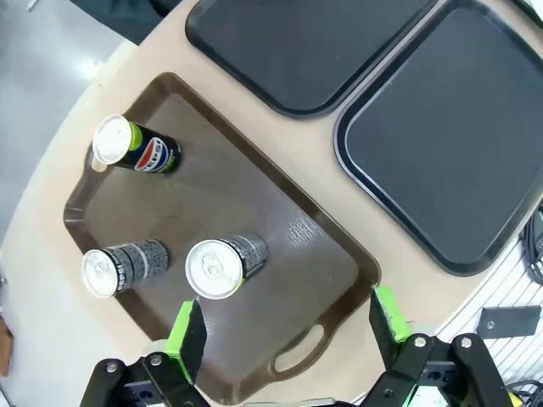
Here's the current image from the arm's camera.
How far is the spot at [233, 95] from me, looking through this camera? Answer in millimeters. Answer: Approx. 376mm.
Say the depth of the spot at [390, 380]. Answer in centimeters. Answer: Approx. 7.6cm.
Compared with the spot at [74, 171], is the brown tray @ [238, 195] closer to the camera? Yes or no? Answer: Yes.
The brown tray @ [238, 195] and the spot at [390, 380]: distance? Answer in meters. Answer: Approx. 0.313m.
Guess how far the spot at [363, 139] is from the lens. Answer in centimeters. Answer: Approx. 34.6cm.
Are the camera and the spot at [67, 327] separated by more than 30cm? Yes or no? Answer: Yes.
